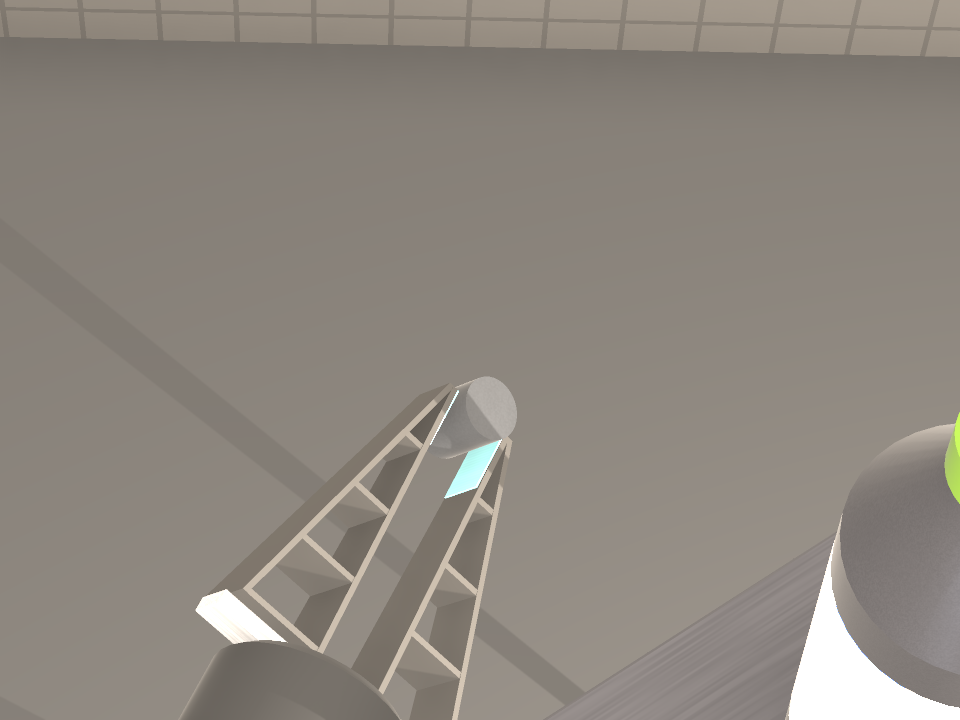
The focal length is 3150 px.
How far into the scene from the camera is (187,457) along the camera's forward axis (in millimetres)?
1134

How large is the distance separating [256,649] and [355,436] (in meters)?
0.225

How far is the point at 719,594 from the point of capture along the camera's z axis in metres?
1.113

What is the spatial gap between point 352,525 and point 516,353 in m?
0.194

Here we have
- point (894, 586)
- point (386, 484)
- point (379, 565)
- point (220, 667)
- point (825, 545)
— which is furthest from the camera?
point (379, 565)

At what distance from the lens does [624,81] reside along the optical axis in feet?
4.045

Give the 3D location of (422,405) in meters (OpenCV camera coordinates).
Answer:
(-0.018, 0.014, 0.999)

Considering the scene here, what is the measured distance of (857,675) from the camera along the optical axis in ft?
2.360

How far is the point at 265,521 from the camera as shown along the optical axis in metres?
1.121

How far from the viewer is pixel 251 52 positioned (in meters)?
1.233

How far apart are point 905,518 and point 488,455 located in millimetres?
331

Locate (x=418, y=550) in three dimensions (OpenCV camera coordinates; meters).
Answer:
(-0.020, 0.060, 1.000)

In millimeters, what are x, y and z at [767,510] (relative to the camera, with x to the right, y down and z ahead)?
(103, 54, 1132)

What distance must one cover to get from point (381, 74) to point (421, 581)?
1.008 ft

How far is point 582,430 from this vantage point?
1147mm

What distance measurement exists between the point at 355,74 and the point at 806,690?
523 millimetres

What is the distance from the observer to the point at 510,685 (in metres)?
1.090

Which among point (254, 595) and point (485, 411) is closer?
point (254, 595)

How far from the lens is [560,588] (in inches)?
43.76

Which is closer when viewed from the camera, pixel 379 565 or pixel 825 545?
pixel 825 545

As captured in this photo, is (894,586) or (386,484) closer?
(894,586)

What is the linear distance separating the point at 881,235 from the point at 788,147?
0.172ft

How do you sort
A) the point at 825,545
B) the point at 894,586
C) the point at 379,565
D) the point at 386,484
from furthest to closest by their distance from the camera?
the point at 379,565 > the point at 386,484 > the point at 825,545 > the point at 894,586
